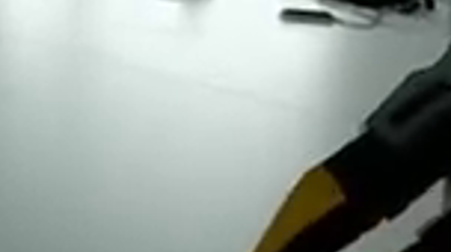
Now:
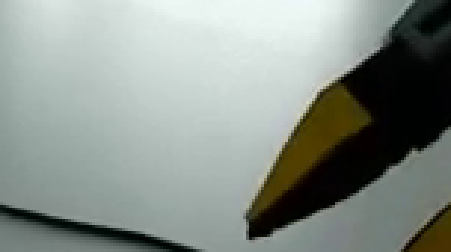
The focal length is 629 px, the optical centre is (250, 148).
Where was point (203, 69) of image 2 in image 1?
[182, 114]
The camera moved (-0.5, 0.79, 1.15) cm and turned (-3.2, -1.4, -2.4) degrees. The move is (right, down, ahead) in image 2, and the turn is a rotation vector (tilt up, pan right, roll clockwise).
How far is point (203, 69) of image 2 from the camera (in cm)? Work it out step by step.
In image 1: (182, 114)
Lens distortion: small
With the camera's turn undone = (182, 114) rotated by (3.2, 1.4, 2.4) degrees = (199, 76)
Shift in y = 76 - 69 = 7 px, too small to triangulate
Depth: about 75.3 cm
